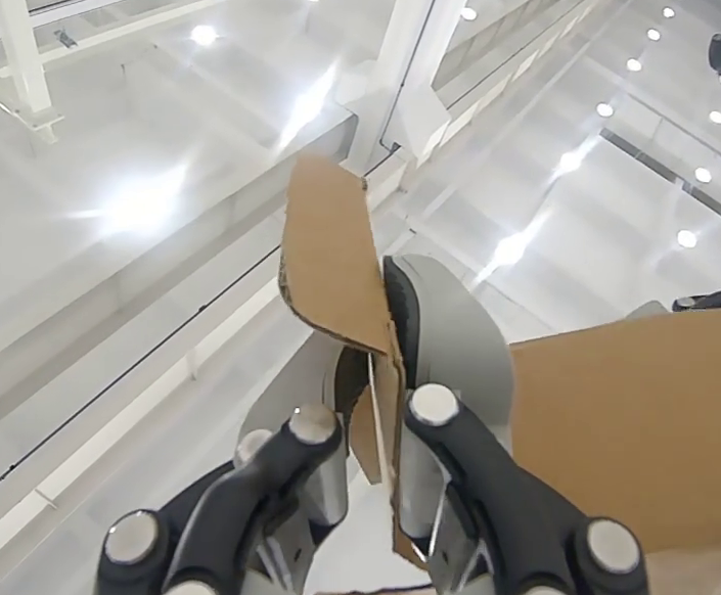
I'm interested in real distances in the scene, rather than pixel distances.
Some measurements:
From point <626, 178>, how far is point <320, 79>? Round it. They're about 144 in apart.
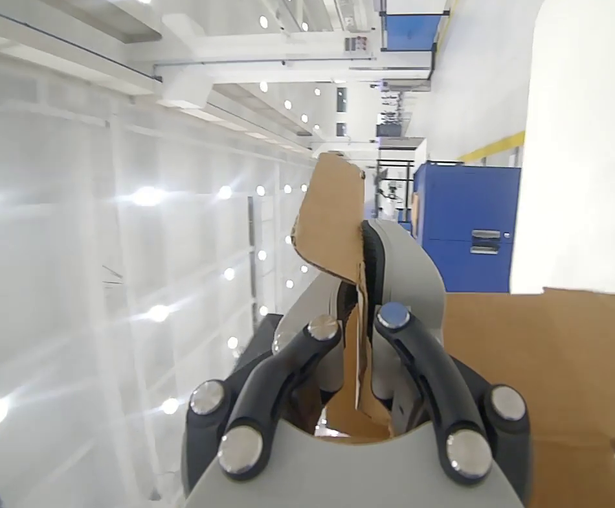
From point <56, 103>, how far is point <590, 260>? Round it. They're about 186 in apart.
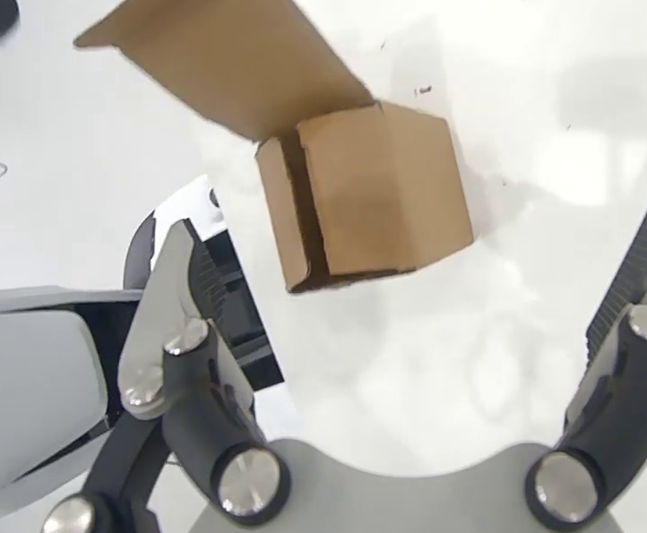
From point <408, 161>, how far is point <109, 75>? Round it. They're about 67 in apart.
